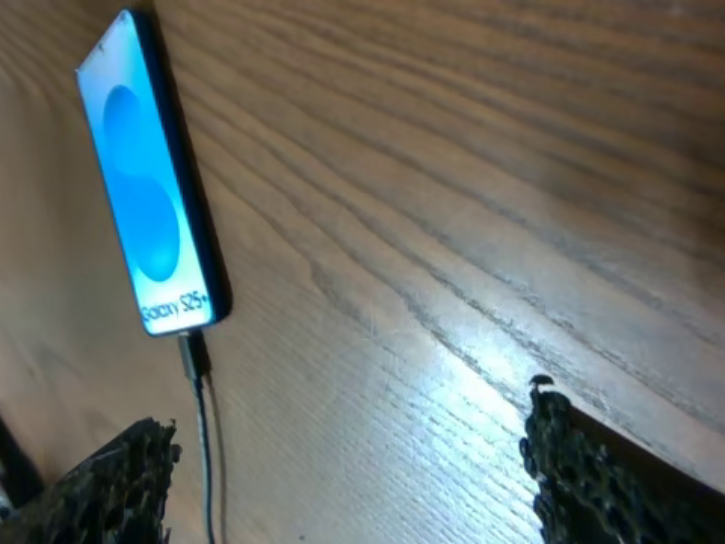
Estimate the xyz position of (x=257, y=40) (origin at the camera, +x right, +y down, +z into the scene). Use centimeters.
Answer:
(-4.1, -9.1, 18.8)

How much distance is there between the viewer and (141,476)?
0.283 ft

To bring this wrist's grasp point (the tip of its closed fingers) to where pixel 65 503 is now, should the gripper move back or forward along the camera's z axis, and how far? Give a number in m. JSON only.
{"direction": "back", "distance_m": 0.032}

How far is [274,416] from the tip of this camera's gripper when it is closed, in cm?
13.8

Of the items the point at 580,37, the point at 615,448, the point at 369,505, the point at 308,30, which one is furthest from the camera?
the point at 369,505

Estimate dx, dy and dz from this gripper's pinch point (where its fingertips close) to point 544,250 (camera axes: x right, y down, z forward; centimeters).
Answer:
(5.7, -4.0, 4.5)

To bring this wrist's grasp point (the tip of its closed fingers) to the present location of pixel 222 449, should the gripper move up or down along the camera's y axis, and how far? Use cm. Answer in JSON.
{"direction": "down", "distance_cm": 6.0}

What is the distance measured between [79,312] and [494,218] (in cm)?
31.1

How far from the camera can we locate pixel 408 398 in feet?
0.58

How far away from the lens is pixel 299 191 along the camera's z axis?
18.9 centimetres

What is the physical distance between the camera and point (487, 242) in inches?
5.85

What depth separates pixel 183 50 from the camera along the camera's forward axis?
216 mm

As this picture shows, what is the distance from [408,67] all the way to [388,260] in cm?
6.3

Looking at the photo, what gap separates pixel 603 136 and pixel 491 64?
0.04 meters

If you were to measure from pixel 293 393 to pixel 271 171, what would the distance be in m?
0.10

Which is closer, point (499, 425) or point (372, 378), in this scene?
point (499, 425)

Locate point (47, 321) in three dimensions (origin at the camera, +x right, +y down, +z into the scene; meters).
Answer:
(-0.254, 0.040, 0.378)

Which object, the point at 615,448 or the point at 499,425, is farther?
the point at 499,425

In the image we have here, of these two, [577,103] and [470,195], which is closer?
[577,103]

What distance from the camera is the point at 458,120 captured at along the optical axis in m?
0.15

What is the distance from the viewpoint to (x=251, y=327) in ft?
0.73

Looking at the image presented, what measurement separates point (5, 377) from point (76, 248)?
0.27 m

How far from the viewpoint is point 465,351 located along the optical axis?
0.16 meters

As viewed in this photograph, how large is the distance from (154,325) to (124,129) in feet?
0.34

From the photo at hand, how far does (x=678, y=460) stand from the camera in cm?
12.9

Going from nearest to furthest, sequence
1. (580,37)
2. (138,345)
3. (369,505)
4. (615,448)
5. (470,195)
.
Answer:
1. (615,448)
2. (580,37)
3. (470,195)
4. (369,505)
5. (138,345)

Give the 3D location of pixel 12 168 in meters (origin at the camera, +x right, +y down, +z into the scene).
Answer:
(-0.274, -0.081, 0.364)
